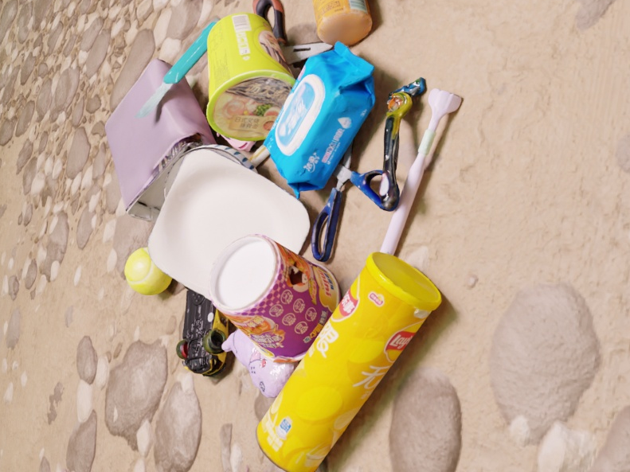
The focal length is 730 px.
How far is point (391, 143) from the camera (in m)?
0.672
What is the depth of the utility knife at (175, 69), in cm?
98.1
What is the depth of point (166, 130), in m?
0.946
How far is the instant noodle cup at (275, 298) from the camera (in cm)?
72.4
